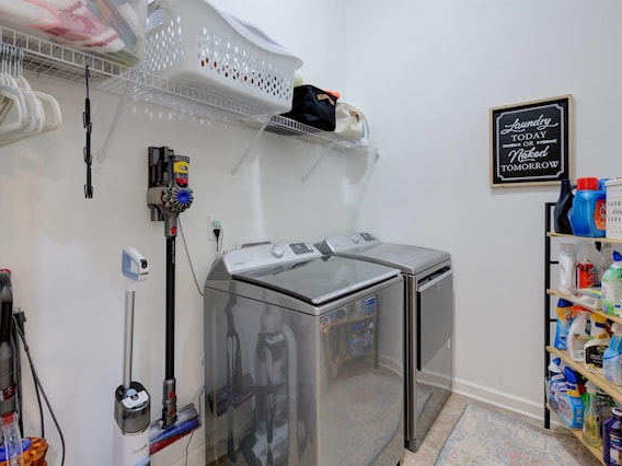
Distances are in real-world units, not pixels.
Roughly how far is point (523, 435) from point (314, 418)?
145cm

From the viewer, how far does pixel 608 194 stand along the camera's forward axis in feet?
4.69

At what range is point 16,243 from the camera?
3.67 ft

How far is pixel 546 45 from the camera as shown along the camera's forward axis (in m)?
1.95

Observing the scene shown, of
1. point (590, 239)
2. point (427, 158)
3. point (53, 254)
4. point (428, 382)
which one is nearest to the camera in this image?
point (53, 254)

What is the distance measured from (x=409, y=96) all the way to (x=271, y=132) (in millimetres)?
1153

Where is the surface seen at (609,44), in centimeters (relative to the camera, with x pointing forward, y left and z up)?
(177, -162, 102)

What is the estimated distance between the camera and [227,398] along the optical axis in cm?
153

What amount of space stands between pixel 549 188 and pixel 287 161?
1590 mm

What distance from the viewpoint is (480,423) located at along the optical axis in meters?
1.99

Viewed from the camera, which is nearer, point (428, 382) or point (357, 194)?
point (428, 382)

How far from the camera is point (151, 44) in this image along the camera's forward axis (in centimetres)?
126

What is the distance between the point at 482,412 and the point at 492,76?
2.16m

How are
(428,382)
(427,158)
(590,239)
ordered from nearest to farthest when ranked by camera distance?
1. (590,239)
2. (428,382)
3. (427,158)

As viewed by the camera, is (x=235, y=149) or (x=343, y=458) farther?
(x=235, y=149)

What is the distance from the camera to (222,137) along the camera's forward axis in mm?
1743

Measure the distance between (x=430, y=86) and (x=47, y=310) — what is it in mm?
2506

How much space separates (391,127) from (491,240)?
1.10m

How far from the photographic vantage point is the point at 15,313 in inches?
43.2

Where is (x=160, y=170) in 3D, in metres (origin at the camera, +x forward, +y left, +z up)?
(1.42, 0.63, 0.26)

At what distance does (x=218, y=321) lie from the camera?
1573 mm

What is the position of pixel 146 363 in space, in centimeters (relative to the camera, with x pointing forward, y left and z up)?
(146, 70, -56)

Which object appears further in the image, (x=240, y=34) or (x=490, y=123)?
(x=490, y=123)
